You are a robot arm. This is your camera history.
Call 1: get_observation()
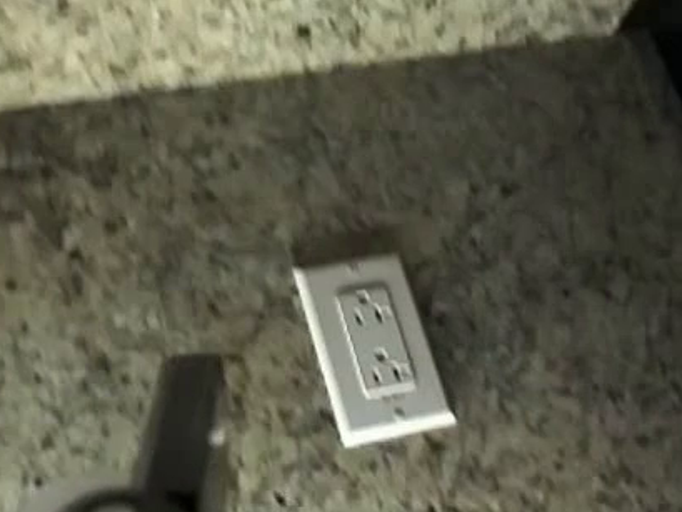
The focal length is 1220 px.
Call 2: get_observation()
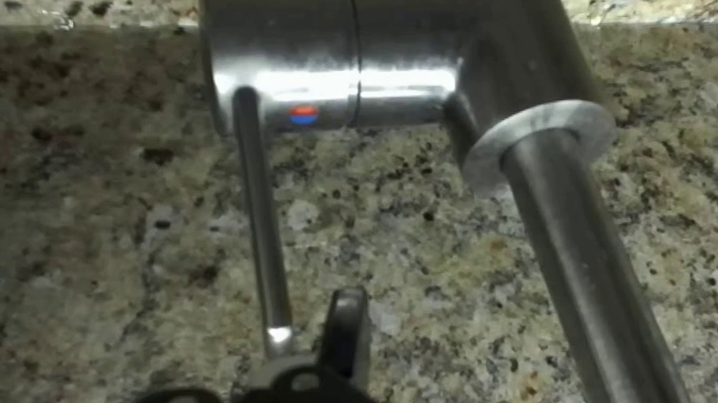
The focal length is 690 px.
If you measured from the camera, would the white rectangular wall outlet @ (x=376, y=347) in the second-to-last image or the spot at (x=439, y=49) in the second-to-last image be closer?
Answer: the white rectangular wall outlet @ (x=376, y=347) in the second-to-last image
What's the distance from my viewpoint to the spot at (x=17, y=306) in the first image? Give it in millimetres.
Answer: 704 mm
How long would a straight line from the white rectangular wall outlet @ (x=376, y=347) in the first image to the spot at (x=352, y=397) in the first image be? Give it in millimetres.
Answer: 37 mm
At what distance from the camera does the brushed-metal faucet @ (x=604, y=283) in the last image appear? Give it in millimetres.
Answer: 176 mm
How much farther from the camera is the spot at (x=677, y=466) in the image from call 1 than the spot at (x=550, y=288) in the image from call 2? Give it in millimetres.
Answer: 553 mm
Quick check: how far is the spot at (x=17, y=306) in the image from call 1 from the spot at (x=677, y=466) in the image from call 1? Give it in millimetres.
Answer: 404 mm
